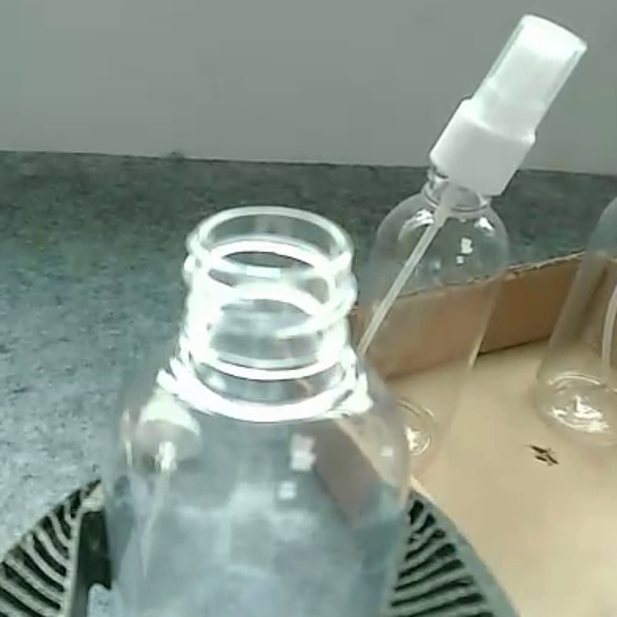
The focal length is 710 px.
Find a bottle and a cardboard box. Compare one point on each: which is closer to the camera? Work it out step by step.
Bottle: at (436, 263), depth ≈ 21.7 cm
Cardboard box: at (586, 534), depth ≈ 24.5 cm
Comparison: 21.7 < 24.5
Answer: bottle
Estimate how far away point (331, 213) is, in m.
0.403
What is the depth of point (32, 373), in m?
0.296
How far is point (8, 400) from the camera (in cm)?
28.3
